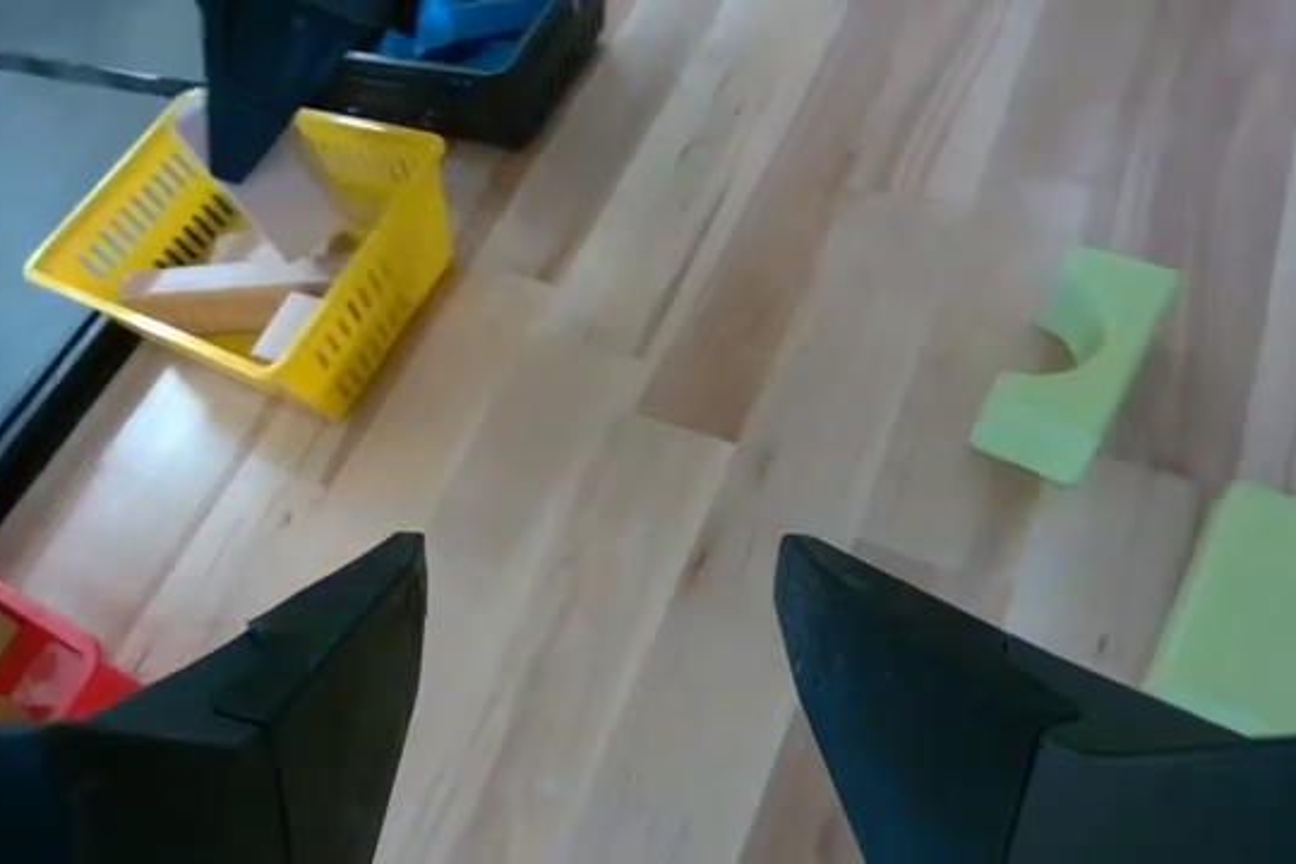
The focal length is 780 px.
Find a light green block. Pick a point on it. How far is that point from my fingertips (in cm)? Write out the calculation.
Where the fingertips would meet: pixel (618, 574), depth ≈ 11.0 cm
Light green block: pixel (1050, 411), depth ≈ 20.9 cm
Forward = object depth - fingertip depth = 20.9 - 11.0 = 9.9 cm
Right of the fingertips ≈ 12.7 cm
Down from the fingertips ≈ -2.6 cm
Total distance = √(forward² + right² + down²) = √(9.9² + 12.7² + (-2.6)²) = 16.3 cm
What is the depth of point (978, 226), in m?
0.276
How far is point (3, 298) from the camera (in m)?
1.689
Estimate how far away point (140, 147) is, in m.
0.338
